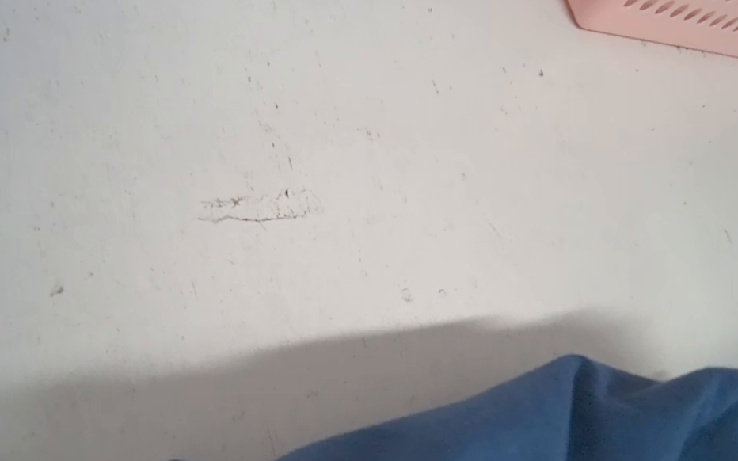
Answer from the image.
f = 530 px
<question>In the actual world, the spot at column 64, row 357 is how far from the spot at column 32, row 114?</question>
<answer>My estimate is 2.6in.</answer>
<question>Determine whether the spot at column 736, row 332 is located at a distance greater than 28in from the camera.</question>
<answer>No.</answer>
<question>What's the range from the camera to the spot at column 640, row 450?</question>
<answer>Its depth is about 6.6in.</answer>
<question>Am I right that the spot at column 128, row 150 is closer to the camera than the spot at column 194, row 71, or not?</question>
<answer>Yes.</answer>
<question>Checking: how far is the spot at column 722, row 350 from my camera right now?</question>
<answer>The camera is 11.2in from the spot at column 722, row 350.</answer>
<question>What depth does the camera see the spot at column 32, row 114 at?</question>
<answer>It's about 5.5in away.</answer>
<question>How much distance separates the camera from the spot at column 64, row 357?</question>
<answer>Looks like 4.7in.</answer>
